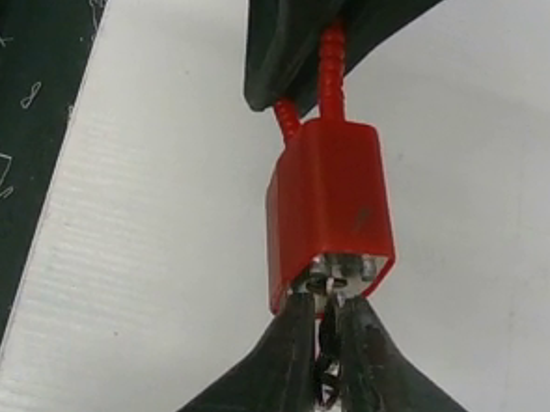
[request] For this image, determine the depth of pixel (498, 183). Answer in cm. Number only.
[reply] 32.0
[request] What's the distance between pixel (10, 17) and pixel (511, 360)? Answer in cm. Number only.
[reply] 24.7
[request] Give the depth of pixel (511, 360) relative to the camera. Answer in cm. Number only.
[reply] 29.5
